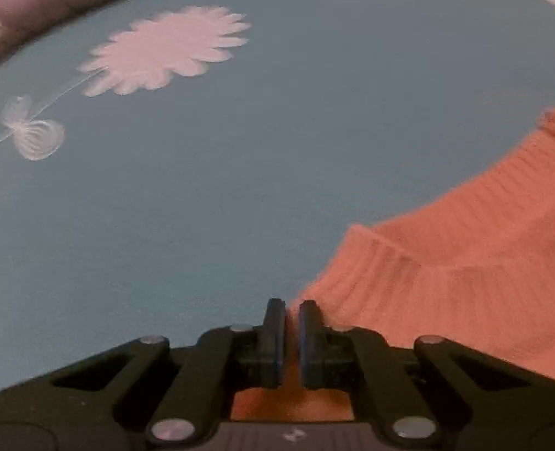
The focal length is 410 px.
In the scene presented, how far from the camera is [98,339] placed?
0.17 meters

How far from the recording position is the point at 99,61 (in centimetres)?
32.9

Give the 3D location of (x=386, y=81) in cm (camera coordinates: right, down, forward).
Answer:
(7.0, -9.2, 24.5)

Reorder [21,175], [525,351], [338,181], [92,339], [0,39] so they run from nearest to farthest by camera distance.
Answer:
[525,351], [92,339], [338,181], [21,175], [0,39]

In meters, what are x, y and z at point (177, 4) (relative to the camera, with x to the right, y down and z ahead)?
(-0.108, -0.232, 0.379)

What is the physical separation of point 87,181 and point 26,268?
0.219ft

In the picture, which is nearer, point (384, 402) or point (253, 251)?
point (384, 402)

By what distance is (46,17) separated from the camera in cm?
40.8

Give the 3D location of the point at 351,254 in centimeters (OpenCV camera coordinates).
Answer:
(2.9, 1.1, 15.9)

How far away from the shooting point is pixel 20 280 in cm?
20.0

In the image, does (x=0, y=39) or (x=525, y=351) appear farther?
(x=0, y=39)

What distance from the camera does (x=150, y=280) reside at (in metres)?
0.19

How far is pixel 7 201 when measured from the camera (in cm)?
24.2

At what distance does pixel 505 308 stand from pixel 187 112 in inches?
8.52

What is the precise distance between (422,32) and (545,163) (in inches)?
6.04

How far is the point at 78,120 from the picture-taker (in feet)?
0.91

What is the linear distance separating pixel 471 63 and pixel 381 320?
20.3 cm

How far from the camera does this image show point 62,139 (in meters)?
0.27

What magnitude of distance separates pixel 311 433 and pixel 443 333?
9.2 centimetres

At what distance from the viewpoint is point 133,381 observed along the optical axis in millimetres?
73

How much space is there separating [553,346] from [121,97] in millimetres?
307

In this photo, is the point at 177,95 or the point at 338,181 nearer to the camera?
the point at 338,181

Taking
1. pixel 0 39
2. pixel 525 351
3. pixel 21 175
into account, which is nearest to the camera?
pixel 525 351
